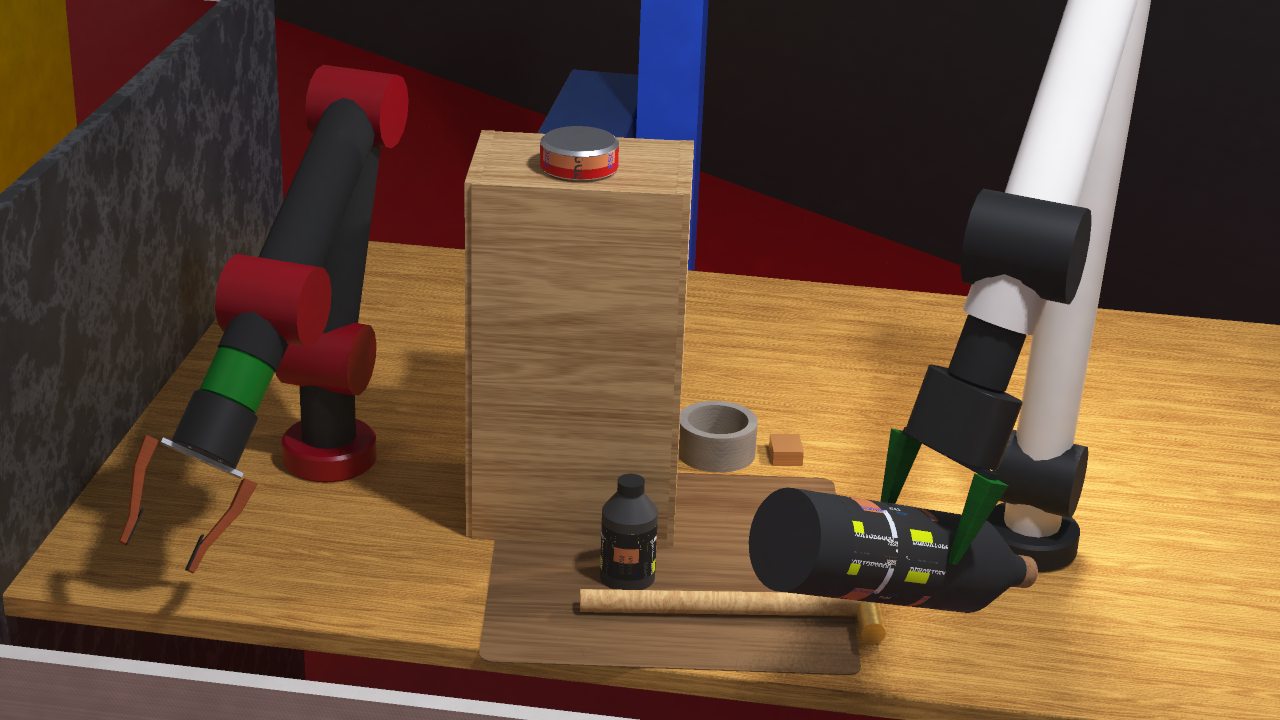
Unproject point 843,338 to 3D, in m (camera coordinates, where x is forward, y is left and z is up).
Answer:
(2.888, -0.286, 0.030)

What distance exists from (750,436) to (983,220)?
82.8 cm

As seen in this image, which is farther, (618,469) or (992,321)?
(618,469)

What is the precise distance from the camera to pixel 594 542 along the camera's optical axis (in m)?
2.375

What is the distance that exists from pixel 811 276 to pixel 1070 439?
285.9 cm

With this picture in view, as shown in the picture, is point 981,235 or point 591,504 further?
point 591,504

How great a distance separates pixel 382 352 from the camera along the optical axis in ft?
9.184

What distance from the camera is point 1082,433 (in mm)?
2663

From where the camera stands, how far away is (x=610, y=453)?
232.2 cm

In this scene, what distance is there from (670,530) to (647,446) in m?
0.115

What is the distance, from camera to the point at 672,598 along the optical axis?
2.241 m

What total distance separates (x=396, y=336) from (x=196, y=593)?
2.193ft

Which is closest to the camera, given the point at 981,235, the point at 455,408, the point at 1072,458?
the point at 981,235

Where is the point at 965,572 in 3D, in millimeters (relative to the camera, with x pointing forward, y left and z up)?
(1809, -286, -187)

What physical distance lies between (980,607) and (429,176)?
13.089 feet

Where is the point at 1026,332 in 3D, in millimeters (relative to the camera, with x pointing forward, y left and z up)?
(1768, -332, 24)

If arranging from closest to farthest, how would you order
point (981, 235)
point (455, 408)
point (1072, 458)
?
1. point (981, 235)
2. point (1072, 458)
3. point (455, 408)

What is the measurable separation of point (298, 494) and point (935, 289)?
2919 mm

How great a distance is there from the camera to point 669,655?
2185mm

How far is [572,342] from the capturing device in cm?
226.1

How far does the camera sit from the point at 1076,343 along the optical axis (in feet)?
7.464

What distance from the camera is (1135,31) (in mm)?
2161

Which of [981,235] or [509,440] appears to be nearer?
[981,235]
